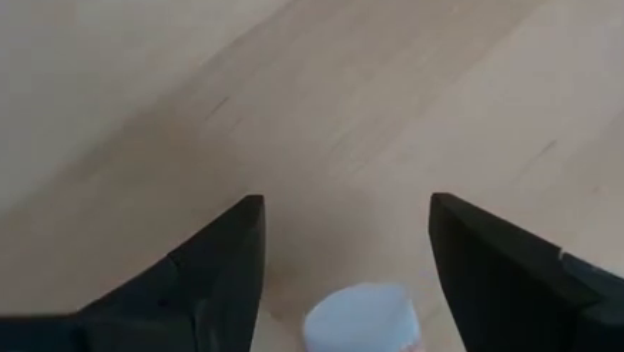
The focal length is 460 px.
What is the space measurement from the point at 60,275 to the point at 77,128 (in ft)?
0.11

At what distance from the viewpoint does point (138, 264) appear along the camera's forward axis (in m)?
0.11

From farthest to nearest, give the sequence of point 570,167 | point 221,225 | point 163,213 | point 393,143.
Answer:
point 570,167 > point 393,143 > point 163,213 > point 221,225

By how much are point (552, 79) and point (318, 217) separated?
3.69 inches

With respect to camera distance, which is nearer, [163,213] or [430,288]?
[163,213]

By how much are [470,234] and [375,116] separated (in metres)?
0.05

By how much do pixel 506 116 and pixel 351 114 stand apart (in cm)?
5.4

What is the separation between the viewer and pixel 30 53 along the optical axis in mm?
101

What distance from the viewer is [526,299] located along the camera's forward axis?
7.1 cm

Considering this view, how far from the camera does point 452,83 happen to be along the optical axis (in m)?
0.14

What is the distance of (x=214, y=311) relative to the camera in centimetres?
7.0

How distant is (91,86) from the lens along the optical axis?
106 mm

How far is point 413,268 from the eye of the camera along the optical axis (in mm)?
137

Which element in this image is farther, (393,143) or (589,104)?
(589,104)

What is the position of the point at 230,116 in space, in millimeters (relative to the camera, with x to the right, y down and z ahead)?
(-21, -15, 117)

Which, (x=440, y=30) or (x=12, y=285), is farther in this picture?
(x=440, y=30)

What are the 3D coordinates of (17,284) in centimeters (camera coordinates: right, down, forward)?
(-6.5, 2.4, 10.2)

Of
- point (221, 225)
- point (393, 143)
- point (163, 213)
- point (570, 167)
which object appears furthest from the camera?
point (570, 167)

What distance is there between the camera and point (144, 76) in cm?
10.9

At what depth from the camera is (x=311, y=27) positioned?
0.12 metres

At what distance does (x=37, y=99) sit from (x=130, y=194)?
3.0 centimetres

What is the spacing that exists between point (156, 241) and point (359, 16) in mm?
81

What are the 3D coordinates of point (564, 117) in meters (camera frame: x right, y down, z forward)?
(0.085, -0.020, 0.155)
